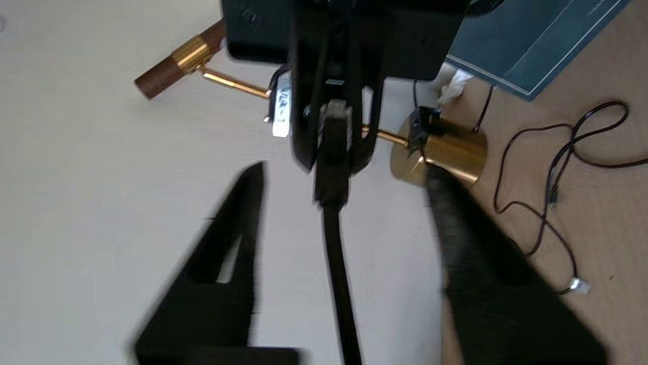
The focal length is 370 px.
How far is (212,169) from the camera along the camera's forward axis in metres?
0.54

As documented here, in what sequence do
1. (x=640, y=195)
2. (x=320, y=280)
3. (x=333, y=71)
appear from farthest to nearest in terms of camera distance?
(x=320, y=280)
(x=640, y=195)
(x=333, y=71)

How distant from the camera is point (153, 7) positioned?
65.5 cm

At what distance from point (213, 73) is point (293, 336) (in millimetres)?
389

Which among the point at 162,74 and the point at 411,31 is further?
the point at 162,74

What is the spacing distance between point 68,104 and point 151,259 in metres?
0.27

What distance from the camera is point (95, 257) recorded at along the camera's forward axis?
0.44 meters

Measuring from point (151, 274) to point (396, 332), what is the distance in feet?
1.08

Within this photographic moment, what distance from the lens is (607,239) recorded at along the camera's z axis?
351mm

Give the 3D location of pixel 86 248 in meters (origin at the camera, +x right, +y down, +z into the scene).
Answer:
(-0.291, 0.081, 0.439)

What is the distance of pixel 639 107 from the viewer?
0.37 m

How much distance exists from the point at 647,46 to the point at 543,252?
0.759 feet

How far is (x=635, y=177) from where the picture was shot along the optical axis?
347 millimetres

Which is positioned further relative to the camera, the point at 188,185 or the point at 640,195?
the point at 188,185

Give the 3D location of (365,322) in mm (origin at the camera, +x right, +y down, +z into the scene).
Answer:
(55, 191, 498)

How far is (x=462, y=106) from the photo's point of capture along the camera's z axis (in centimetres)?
67.1

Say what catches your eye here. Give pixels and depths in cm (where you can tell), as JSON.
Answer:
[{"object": "ethernet cable", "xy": [340, 263]}, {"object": "lamp", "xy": [443, 151], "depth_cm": 54.9}]

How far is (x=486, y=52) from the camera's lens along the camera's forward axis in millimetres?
461
